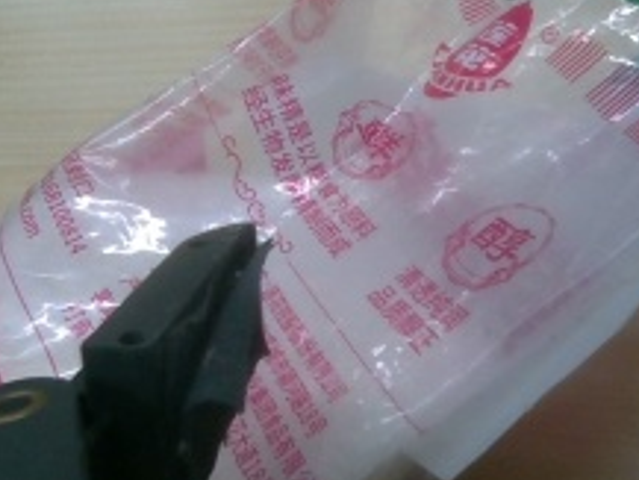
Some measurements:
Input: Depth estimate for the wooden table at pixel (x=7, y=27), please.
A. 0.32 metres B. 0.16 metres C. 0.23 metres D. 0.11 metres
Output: A
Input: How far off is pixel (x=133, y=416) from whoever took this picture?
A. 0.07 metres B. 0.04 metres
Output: A
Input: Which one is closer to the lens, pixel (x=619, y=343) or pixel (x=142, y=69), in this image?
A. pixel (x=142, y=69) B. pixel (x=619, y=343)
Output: B
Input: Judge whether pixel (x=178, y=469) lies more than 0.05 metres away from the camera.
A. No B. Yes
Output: B
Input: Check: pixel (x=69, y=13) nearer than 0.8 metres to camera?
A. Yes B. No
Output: A
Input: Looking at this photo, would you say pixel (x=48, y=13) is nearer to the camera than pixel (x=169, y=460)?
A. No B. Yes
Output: A
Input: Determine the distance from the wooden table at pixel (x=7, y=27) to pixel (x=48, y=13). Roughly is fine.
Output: 0.02 metres
